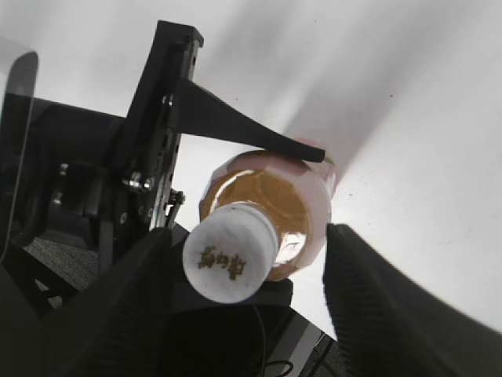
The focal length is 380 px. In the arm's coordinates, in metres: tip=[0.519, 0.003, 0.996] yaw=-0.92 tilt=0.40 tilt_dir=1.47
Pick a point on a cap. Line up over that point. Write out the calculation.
Cap: pixel (230, 251)
Going straight down, the gripper lands at: (250, 253)
Gap right in the picture ≈ -0.006 m
Gap up in the picture ≈ 0.000 m
Picture right, in the arm's axes = (cos(yaw), sin(yaw)) = (cos(-0.92), sin(-0.92)) = (0.606, -0.796)
Picture up, in the arm's axes = (-sin(yaw), cos(yaw)) = (0.796, 0.606)
Move = gap right × picture right + gap up × picture up = -0.006 × (0.606, -0.796) + 0.000 × (0.796, 0.606) = (-0.004, 0.005) m
Goal = tip + move = (0.519, 0.003) + (-0.004, 0.005) = (0.515, 0.008) m
Distance to move = √((-0.004)² + 0.005²) = 0.006 m
Lined up to begin with (within 0.02 m)? 0.006 < 0.02, so yes
